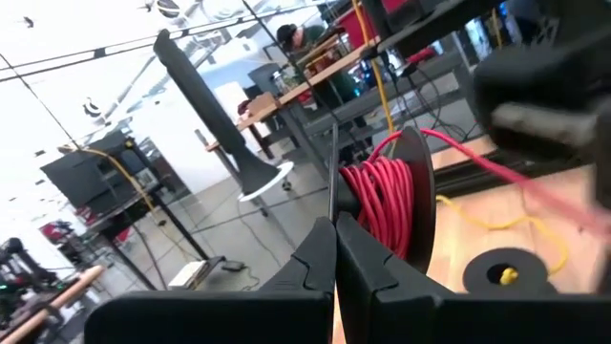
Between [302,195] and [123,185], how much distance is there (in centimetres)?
170.4

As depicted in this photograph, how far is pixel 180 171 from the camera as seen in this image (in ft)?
16.759

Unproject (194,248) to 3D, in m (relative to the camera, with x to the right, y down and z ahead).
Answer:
(-1.013, 0.658, 2.746)

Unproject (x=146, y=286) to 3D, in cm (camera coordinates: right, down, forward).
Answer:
(-127.7, 87.9, 242.5)

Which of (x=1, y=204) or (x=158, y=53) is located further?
(x=1, y=204)

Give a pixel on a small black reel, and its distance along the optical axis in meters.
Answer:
(411, 195), 0.134 meters

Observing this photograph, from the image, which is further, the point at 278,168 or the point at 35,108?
the point at 35,108

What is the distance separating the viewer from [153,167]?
2.437 m

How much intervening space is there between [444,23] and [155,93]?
16.628ft

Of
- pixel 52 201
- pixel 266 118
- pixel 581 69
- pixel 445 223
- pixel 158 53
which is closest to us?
pixel 581 69

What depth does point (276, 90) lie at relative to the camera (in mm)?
2719

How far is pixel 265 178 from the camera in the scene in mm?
1821

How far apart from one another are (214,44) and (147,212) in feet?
10.924

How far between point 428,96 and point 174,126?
420.9 cm

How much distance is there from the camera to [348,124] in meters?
2.746

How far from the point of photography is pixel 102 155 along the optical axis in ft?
7.170

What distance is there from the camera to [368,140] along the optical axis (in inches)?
119.30

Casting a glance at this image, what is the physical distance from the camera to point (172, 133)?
5001mm
